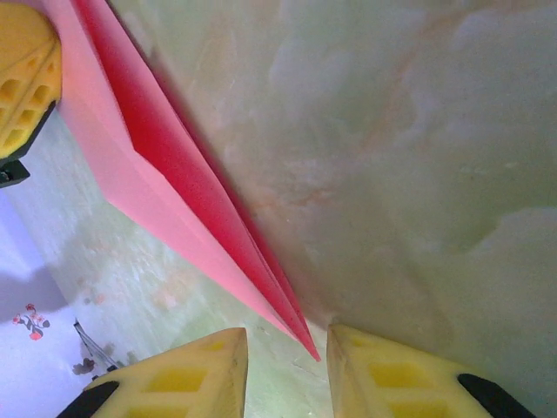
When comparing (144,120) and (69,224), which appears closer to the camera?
(144,120)

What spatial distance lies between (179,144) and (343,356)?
0.245ft

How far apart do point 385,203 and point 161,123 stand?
74 millimetres

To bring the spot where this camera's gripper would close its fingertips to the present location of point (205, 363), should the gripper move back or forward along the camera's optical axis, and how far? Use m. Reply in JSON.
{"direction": "back", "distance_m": 0.022}

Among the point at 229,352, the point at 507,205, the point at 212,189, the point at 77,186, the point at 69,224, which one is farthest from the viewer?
the point at 69,224

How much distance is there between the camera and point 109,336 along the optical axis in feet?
1.320

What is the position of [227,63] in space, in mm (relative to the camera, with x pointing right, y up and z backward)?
(-12, 34, -78)

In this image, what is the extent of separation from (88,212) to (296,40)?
209mm

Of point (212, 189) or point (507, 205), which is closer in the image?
point (507, 205)

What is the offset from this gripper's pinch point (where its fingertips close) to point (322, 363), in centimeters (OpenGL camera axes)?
(1.1, -1.1, -1.2)

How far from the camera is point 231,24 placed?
0.073 meters

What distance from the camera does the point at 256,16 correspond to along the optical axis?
0.221ft

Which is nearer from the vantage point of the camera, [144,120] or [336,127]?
[336,127]

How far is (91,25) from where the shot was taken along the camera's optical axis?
0.108m

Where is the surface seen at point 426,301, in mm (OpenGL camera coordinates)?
(30, -19, -69)

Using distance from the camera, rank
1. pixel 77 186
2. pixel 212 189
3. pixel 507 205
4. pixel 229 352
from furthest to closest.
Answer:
pixel 77 186
pixel 212 189
pixel 229 352
pixel 507 205

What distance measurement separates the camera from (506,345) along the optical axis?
6.1 centimetres

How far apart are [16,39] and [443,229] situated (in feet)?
0.502

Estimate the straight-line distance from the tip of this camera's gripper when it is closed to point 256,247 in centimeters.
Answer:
2.8

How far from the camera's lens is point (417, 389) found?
6.0cm

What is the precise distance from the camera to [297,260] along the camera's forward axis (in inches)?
3.62

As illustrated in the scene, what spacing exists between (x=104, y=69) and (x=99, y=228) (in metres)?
0.137

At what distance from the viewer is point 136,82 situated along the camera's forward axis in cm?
10.4

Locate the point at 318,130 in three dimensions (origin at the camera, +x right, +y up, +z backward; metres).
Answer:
(0.008, 0.016, -0.069)

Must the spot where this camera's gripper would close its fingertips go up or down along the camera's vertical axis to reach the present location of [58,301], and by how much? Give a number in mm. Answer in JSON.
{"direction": "down", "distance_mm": 143}

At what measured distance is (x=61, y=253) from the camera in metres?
0.386

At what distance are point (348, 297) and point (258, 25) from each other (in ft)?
0.212
